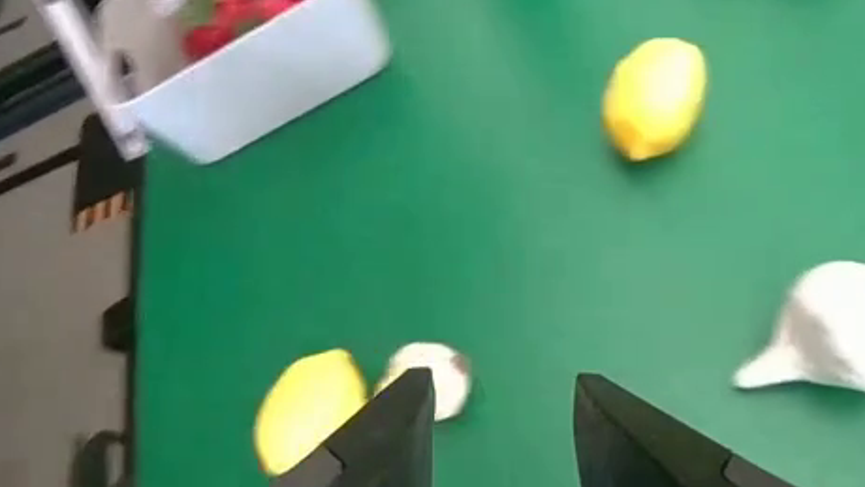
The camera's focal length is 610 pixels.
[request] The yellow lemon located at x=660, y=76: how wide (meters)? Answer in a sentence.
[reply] The real-world width of the yellow lemon located at x=660, y=76 is close to 0.050 m.
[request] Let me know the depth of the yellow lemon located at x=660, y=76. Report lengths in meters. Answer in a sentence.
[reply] In this image, the depth of the yellow lemon located at x=660, y=76 is roughly 0.320 m.
